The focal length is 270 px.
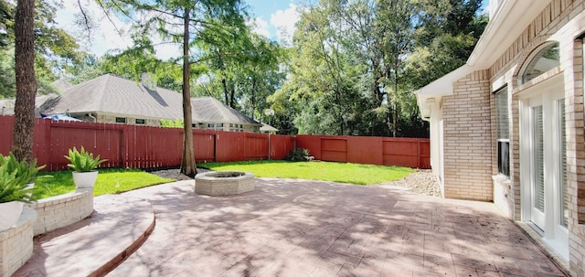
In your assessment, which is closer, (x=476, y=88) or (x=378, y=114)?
(x=476, y=88)

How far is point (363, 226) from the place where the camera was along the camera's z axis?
4.17m

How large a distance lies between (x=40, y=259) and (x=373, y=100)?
19287 mm

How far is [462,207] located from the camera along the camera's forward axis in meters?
5.36

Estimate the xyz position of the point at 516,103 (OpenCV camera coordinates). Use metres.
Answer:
(3.48, -0.54, 4.23)

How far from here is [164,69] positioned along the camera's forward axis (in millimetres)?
9555

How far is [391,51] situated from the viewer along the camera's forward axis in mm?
18141

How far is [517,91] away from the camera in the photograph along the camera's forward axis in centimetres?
407

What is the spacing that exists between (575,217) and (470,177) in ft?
11.6

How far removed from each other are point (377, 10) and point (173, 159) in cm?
1603

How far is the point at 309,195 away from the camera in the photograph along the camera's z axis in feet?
21.3

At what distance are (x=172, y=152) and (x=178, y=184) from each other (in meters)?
3.99

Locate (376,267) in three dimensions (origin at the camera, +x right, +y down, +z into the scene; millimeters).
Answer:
(860, 1325, 2807)

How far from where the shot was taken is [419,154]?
14.0 metres

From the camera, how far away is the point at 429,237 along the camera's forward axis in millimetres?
3711

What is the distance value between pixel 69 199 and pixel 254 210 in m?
2.76

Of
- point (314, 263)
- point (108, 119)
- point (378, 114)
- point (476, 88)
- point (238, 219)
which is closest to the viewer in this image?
point (314, 263)

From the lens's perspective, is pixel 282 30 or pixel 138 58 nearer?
pixel 138 58

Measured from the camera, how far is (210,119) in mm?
20562

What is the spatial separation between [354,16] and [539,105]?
58.5 ft

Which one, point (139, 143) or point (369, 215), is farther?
point (139, 143)

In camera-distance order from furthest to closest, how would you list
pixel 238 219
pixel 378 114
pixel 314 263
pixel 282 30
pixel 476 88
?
pixel 282 30 > pixel 378 114 > pixel 476 88 > pixel 238 219 > pixel 314 263

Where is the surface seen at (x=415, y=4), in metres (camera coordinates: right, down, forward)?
(7.50, -8.20, 16.66)
